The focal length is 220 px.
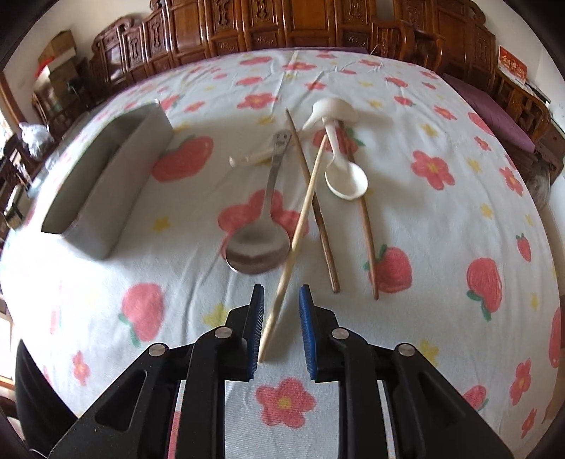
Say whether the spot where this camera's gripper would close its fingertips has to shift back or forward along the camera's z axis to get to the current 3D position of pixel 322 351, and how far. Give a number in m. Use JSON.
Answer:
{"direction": "back", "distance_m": 0.057}

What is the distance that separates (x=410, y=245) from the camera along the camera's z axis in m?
0.14

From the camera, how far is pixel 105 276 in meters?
0.15

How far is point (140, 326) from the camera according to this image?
13.0 centimetres

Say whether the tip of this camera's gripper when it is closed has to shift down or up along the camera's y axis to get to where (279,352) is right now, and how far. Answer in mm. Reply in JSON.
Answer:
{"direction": "down", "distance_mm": 32}

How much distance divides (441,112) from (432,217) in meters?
0.24

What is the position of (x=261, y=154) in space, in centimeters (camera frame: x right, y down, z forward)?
(-1.9, -7.9, 19.4)

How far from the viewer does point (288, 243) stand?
0.476 ft

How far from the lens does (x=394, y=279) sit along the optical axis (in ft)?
0.43

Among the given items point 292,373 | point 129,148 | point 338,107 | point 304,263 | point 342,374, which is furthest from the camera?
point 338,107

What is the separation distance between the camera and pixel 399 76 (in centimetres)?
30.9

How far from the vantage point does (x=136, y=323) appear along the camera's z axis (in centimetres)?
13.1

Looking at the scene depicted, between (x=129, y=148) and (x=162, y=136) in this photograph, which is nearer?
(x=129, y=148)

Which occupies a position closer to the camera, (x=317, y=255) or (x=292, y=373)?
(x=292, y=373)

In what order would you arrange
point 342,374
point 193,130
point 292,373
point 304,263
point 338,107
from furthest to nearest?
point 193,130
point 338,107
point 304,263
point 292,373
point 342,374

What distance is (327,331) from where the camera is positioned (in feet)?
0.27

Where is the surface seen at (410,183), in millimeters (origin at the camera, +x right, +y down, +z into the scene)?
(117, -49, 168)

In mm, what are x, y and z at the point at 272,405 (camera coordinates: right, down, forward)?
(-5, 100, 102)

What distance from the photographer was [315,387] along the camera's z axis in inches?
4.15

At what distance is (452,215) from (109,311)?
31.3cm

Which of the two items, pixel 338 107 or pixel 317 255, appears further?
pixel 338 107

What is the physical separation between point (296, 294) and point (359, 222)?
0.07m

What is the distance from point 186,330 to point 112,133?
31.4 cm

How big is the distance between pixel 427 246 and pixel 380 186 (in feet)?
0.21

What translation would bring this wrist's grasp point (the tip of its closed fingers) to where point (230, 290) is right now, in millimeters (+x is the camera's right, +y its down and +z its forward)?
(-35, -2, 11)

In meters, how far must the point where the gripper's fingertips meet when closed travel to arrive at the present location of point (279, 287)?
0.01

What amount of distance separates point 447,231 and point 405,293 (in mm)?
71
